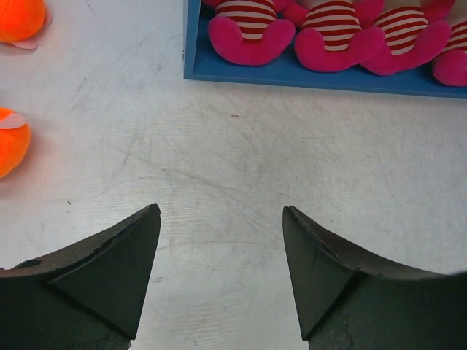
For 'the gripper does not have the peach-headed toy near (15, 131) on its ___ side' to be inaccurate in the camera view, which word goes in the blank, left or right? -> left
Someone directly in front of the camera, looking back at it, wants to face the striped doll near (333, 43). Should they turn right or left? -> left
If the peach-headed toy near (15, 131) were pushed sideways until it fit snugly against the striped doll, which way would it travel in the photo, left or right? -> right
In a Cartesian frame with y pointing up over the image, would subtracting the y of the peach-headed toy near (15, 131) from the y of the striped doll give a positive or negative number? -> positive
